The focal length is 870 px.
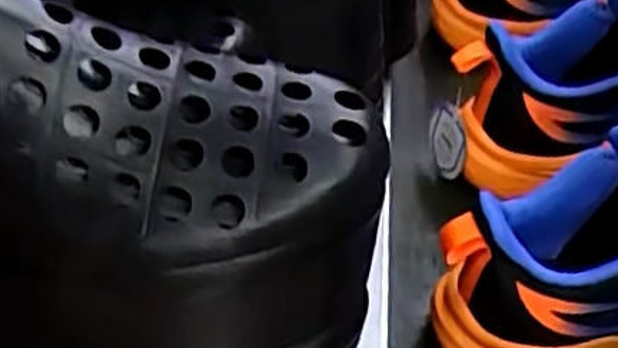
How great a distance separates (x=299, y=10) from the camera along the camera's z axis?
1.474ft

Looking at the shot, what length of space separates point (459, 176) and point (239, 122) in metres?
0.304

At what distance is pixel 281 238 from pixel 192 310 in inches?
1.78

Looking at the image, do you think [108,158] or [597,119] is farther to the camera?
[597,119]

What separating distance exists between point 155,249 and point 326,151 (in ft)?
0.214

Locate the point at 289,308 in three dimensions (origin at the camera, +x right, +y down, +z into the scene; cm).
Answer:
(-0.7, 4.8, 30.6)

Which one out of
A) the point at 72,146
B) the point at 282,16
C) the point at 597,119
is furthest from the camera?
the point at 597,119

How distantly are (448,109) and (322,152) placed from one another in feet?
0.935

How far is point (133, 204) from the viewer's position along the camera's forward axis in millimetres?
289

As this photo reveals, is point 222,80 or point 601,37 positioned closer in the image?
point 222,80

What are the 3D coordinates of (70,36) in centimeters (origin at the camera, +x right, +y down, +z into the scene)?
(-7.8, -4.5, 28.3)

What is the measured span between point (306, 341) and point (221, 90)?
102mm

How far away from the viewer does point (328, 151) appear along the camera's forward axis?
0.289m

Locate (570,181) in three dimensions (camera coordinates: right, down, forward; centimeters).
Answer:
(13.6, 0.4, 45.7)

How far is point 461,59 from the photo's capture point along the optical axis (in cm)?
51.1

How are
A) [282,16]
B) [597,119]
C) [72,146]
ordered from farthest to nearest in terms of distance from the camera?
[597,119]
[282,16]
[72,146]

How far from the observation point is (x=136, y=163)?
0.281 m

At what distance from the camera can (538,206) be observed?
0.465 m

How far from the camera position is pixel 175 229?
283mm

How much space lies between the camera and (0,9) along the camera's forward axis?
27.8 centimetres

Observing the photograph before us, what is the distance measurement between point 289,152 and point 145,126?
48 mm

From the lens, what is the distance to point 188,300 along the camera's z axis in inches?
11.63

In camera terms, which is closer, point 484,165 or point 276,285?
point 276,285
